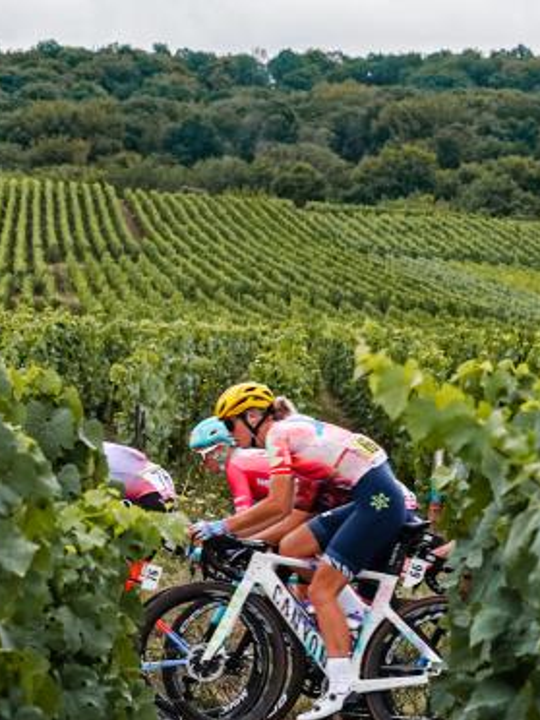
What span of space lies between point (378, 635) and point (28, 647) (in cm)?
416

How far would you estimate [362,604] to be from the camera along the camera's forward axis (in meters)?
8.76

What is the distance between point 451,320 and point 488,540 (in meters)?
43.6

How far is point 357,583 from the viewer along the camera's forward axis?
8980mm

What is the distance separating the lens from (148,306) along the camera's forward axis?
50259mm

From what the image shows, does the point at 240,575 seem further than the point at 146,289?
No

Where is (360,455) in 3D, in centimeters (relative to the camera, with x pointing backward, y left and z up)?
(-864, -46, -48)

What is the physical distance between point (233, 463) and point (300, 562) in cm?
69

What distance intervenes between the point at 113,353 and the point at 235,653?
19.7 metres

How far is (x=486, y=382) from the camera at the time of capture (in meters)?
7.05

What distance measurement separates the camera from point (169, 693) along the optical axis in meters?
8.87

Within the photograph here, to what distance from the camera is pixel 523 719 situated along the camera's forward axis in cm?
468

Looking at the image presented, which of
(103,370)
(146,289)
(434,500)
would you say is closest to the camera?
(434,500)

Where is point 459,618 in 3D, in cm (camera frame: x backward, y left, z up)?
(-635, -70, -96)

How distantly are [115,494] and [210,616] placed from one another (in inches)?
97.5

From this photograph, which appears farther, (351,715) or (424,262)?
(424,262)

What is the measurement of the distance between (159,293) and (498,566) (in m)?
53.1

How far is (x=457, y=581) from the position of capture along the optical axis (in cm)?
673

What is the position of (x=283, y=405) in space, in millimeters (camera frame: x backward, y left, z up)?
(-8964, -70, -239)

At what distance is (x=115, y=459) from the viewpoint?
9.61 metres

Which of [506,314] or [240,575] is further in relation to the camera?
[506,314]

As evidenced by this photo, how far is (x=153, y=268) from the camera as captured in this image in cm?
6742

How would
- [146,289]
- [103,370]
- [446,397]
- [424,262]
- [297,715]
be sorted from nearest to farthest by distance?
[446,397]
[297,715]
[103,370]
[146,289]
[424,262]
